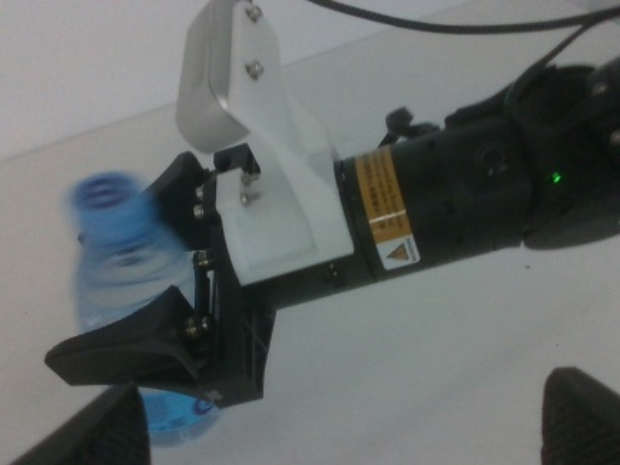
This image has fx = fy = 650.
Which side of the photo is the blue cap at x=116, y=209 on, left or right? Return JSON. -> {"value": "left"}
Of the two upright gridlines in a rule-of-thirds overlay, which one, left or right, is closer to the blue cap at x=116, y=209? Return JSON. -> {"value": "left"}
